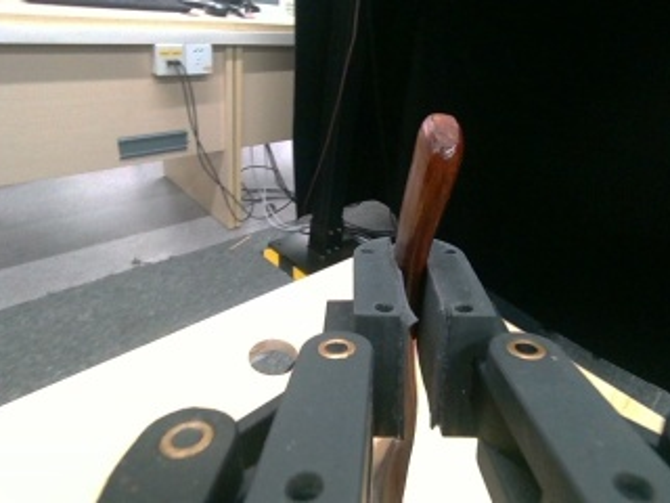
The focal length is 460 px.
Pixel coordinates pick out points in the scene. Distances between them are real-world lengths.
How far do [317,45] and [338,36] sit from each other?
6.5 centimetres

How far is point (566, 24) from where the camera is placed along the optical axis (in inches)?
40.52

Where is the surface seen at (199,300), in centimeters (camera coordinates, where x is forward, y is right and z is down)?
(140.7, -40.9, 15.0)

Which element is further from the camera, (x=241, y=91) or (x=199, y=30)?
(x=241, y=91)

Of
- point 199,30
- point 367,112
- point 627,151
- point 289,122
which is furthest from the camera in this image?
point 289,122

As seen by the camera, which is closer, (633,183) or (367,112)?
(633,183)

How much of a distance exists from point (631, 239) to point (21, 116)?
1.548 meters

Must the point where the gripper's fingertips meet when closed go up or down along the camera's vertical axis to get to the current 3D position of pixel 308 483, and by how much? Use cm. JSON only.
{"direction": "down", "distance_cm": 1.8}

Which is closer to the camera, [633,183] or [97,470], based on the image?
[97,470]

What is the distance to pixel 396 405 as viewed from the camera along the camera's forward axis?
80mm

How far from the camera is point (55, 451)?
0.347m

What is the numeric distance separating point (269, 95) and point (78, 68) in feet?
1.983

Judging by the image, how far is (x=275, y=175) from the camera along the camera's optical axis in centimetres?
195.9

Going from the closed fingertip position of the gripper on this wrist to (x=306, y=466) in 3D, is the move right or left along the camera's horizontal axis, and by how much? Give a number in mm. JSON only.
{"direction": "left", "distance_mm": 19}

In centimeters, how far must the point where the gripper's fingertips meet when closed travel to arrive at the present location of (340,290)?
44.0

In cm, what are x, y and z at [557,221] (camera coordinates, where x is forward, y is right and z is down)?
(119.4, 60.4, -8.2)

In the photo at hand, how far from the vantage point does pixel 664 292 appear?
1.050m

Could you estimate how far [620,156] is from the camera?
1.026m

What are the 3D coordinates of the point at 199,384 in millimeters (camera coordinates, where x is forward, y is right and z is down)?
(412, -120, 119)

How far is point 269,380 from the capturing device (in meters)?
0.423

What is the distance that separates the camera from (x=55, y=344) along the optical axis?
3.953ft

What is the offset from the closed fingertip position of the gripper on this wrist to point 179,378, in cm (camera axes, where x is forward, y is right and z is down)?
(30.3, -15.5, 10.7)

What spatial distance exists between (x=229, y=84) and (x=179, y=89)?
166 mm

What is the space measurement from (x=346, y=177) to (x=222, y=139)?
1.462 feet

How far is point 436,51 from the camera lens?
1.319 m

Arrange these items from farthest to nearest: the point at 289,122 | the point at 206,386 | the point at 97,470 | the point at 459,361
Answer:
1. the point at 289,122
2. the point at 206,386
3. the point at 97,470
4. the point at 459,361

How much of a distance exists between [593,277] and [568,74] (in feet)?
1.719
